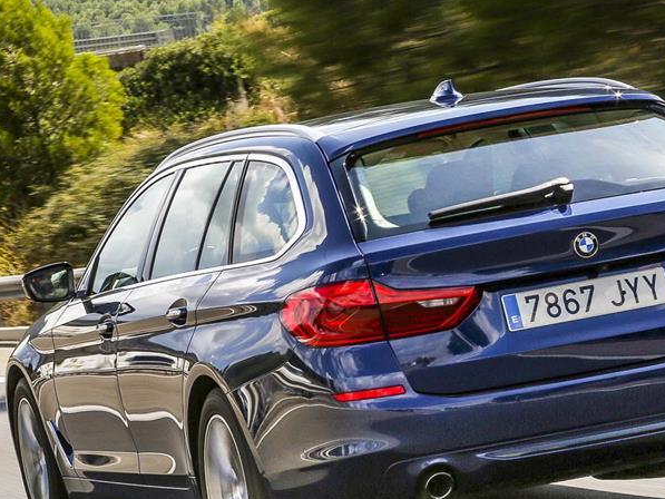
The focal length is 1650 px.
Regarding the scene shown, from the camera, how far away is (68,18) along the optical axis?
4020cm

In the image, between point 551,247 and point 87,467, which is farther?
point 87,467

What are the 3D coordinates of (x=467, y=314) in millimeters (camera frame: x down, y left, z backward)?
(193, -399, -4919)

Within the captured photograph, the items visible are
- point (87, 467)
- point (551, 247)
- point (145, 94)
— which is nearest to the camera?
point (551, 247)

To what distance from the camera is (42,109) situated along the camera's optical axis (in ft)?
124

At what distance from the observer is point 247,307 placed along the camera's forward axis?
5330mm

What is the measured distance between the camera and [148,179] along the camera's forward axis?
7.09m

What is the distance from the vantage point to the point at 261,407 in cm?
516

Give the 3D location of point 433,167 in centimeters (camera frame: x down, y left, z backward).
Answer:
(-26, -32, -531)

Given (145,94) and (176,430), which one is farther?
(145,94)

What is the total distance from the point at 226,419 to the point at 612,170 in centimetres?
149

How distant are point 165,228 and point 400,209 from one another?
1579 millimetres

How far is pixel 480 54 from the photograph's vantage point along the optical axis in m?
14.0

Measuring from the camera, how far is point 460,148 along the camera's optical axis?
213 inches

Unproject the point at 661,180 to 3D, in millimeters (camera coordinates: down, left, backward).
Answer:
(-216, -1034, -5251)

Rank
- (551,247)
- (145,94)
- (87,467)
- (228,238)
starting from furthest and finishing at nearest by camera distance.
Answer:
(145,94)
(87,467)
(228,238)
(551,247)

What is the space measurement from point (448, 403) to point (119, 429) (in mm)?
2050

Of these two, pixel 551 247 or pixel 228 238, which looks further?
pixel 228 238

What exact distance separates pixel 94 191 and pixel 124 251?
15090mm

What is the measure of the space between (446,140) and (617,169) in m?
0.56

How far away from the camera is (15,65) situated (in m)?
38.5

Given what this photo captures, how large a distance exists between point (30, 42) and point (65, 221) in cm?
1801

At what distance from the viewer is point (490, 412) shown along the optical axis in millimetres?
4896
